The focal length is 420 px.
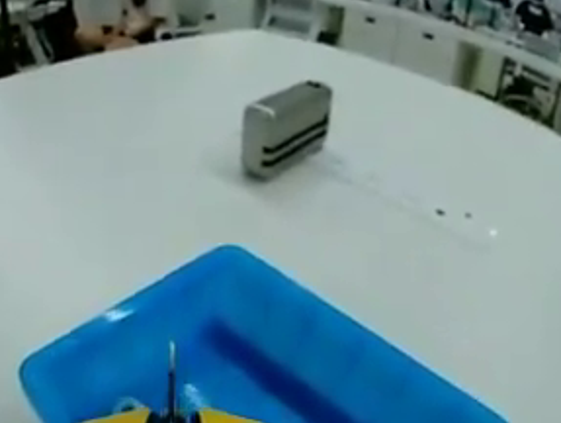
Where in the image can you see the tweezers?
(171,398)

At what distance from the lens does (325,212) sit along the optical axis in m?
0.344

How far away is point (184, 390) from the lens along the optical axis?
0.186m

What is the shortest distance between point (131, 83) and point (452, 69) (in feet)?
7.186

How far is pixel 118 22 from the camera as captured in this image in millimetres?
1988

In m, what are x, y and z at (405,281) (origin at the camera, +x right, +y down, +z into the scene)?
(0.091, 0.048, 0.286)

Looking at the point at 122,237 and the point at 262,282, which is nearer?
the point at 262,282

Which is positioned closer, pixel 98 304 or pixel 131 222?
pixel 98 304

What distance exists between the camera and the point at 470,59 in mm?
2502

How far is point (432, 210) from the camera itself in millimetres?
373

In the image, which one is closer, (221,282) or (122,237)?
(221,282)

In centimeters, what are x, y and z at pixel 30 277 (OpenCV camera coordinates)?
(-15.8, 4.3, 22.8)

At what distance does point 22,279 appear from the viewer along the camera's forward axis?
225 mm

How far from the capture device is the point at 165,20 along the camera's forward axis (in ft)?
6.616

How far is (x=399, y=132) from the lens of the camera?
1.741 ft

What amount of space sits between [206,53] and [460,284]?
0.661 meters

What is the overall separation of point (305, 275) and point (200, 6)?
87.75 inches

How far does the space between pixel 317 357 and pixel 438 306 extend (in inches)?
4.87
